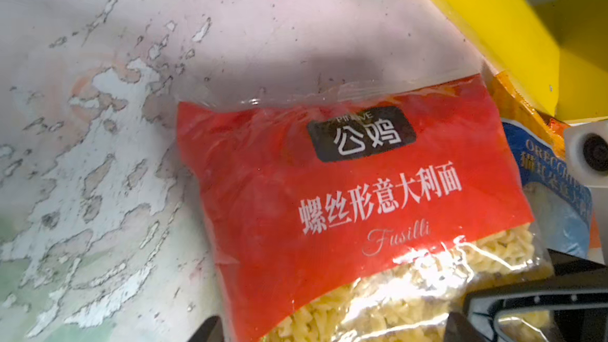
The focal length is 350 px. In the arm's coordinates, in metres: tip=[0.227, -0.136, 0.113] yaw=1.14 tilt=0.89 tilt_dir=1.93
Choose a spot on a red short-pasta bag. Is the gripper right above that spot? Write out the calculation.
Red short-pasta bag: at (367, 209)
Where the gripper would land: (184, 257)
Offset right in the picture ≈ 0.048 m
Offset up in the picture ≈ 0.024 m
Picture right, in the arm's axes = (cos(yaw), sin(yaw)) = (cos(1.14), sin(1.14)) = (0.418, 0.909)
Picture up, in the arm's axes = (-sin(yaw), cos(yaw)) = (-0.909, 0.418)
Move = offset right × picture right + offset up × picture up = 0.048 × (0.418, 0.909) + 0.024 × (-0.909, 0.418) = (-0.002, 0.054) m
Target = tip + move = (0.227, -0.136) + (-0.002, 0.054) = (0.225, -0.082) m
Length of the move = √((-0.002)² + 0.054²) = 0.054 m
Lined up (within 0.02 m)? 0.054 ≥ 0.02, so no
